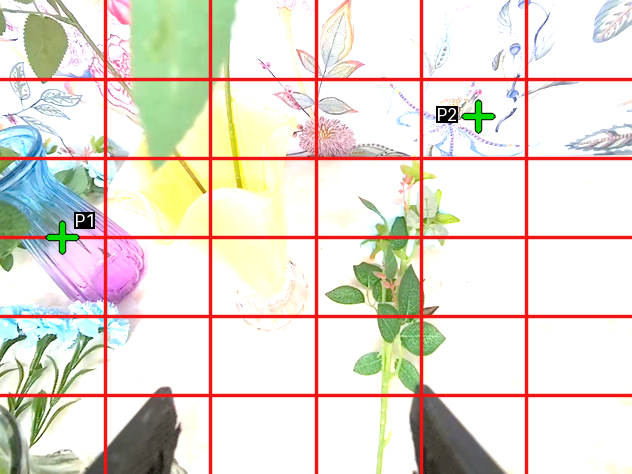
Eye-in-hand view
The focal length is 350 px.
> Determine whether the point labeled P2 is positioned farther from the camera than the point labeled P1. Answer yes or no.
Yes
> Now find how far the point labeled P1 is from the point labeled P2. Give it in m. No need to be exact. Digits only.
0.54
